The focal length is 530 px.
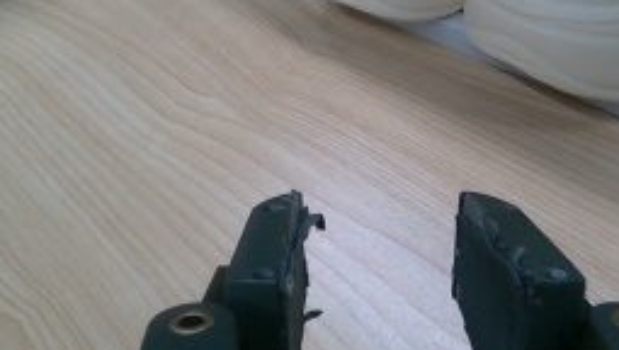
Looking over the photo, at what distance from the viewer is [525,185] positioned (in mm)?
183

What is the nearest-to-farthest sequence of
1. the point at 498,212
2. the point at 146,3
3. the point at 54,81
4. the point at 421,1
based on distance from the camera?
1. the point at 498,212
2. the point at 421,1
3. the point at 54,81
4. the point at 146,3

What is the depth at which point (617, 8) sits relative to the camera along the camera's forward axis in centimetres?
15.2

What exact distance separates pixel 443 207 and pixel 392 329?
0.159ft

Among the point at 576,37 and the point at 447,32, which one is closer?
the point at 576,37

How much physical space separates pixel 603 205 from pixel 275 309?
0.143 meters

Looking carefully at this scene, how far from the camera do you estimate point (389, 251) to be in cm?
18.1

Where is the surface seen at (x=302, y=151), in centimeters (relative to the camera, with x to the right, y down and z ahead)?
(-0.3, -0.9, 21.8)

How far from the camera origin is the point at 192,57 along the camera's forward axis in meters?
0.274

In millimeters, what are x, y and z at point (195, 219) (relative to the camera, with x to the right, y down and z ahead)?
(-45, 18, 211)

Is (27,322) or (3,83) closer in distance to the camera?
(27,322)

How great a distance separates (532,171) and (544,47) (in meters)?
0.044

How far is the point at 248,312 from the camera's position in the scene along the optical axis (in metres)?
0.074

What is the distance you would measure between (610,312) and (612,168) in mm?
130

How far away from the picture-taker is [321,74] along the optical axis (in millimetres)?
244

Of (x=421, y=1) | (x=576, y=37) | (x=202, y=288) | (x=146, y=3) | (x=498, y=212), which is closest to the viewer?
(x=498, y=212)

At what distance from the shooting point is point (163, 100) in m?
0.259

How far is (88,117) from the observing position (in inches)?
10.46

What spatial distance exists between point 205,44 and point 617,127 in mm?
195

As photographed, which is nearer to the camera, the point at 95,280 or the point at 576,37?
the point at 576,37

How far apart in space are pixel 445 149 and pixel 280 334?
14.3 centimetres

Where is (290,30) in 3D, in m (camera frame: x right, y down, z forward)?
(-0.009, -0.072, 0.269)

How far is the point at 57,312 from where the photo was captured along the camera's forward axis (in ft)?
0.657
